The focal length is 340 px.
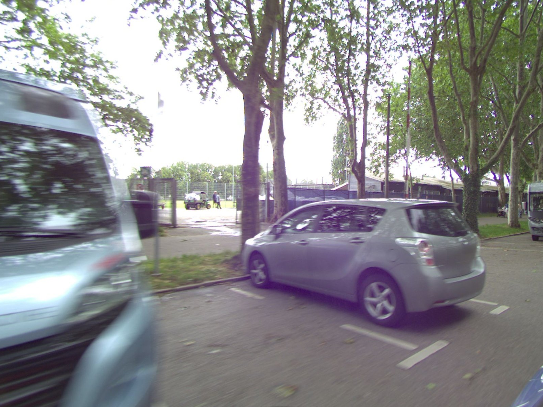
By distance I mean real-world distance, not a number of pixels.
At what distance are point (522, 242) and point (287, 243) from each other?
13.2m

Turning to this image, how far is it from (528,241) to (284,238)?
533 inches

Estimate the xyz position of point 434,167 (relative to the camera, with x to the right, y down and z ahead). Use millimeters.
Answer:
(13913, -2960, 28241)

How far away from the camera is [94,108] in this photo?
9.88 feet

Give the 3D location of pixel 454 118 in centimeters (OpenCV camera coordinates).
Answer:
(1633, -734, 2949)

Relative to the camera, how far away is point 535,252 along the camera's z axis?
10528 mm

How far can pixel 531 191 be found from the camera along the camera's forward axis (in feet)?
51.2

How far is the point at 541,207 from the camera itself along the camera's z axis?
15233 millimetres

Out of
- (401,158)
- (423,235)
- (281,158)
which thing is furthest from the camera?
(401,158)

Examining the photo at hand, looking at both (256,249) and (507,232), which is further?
(507,232)

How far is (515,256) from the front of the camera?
392 inches

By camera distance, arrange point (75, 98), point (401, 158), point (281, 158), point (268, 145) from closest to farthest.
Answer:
point (75, 98) < point (281, 158) < point (268, 145) < point (401, 158)

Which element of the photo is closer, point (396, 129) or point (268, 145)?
point (268, 145)

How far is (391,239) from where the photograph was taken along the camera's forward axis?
13.7ft

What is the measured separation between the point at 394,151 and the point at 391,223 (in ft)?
76.6

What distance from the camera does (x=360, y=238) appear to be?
14.7ft

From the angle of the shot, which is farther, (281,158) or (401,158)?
(401,158)

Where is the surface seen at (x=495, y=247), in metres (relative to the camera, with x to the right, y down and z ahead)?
(8.33, 1.59, 12.29)

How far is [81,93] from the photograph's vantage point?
3.18 meters

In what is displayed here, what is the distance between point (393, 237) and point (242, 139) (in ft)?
15.9

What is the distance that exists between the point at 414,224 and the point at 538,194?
17.8m

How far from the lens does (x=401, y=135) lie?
100 feet

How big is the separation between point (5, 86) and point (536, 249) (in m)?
14.6
